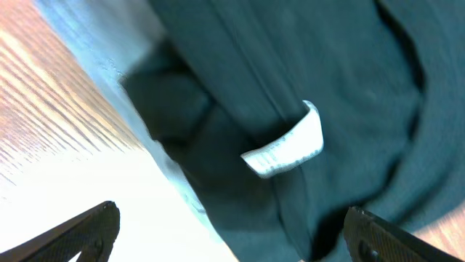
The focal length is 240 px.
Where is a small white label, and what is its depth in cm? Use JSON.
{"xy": [275, 159], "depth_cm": 9.9}
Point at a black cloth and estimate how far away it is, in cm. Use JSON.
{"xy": [364, 57], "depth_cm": 10.9}
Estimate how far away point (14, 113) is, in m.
0.194
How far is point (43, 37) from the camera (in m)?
0.190
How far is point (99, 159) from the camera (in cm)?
21.5
